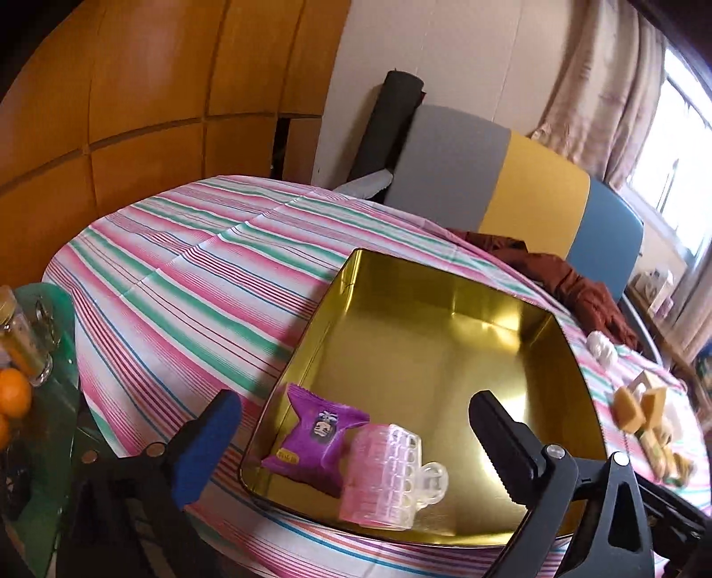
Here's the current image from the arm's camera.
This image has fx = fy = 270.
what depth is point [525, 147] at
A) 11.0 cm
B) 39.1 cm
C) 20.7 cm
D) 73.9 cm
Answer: D
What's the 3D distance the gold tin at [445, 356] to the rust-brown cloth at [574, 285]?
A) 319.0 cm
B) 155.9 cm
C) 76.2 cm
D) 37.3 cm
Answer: D
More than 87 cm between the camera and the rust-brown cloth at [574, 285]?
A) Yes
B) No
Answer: B
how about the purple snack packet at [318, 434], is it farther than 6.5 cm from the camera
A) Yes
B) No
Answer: A
